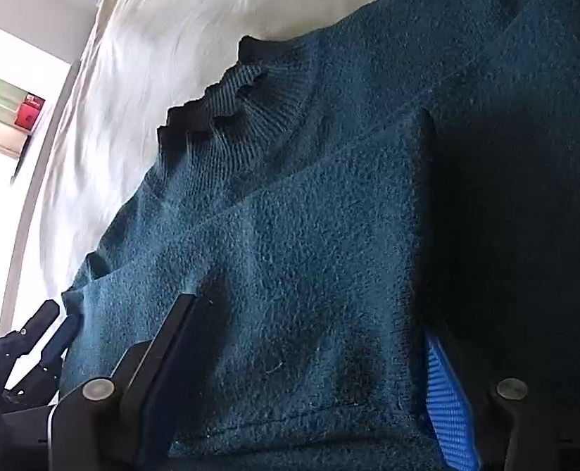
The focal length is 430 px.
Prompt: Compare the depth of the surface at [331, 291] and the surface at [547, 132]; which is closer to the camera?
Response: surface at [547, 132]

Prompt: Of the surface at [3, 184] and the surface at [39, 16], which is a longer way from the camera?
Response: surface at [3, 184]

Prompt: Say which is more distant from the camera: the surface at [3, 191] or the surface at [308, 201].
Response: surface at [3, 191]

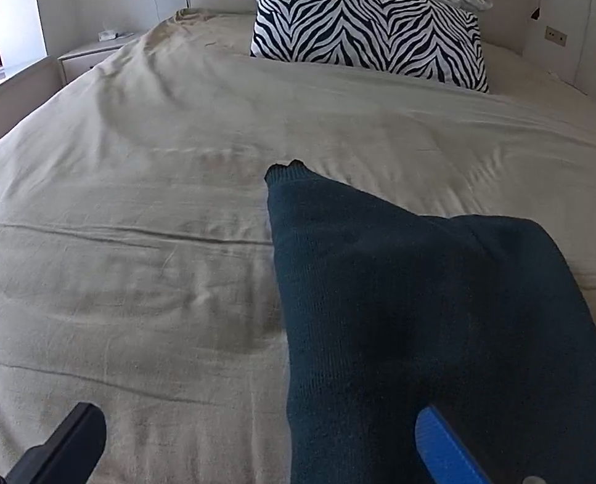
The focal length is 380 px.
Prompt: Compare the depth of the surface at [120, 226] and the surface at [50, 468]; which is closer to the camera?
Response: surface at [50, 468]

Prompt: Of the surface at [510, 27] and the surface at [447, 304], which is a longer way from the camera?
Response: surface at [510, 27]

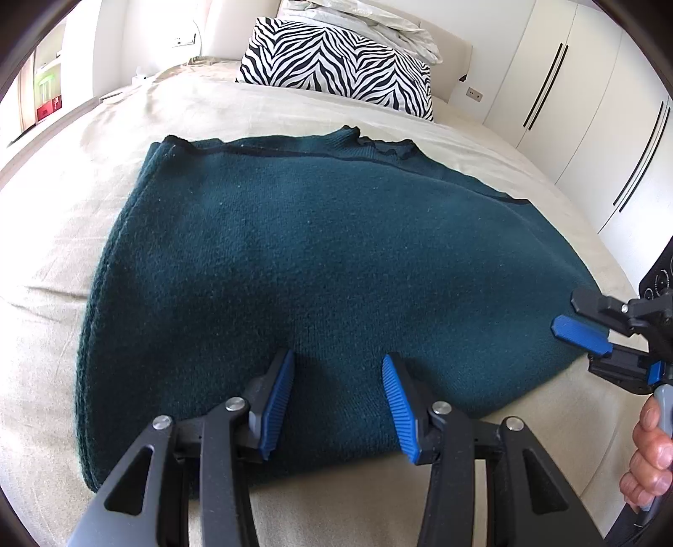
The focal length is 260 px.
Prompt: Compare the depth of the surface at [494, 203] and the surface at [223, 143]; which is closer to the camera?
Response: surface at [223, 143]

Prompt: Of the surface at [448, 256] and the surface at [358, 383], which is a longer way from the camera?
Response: surface at [448, 256]

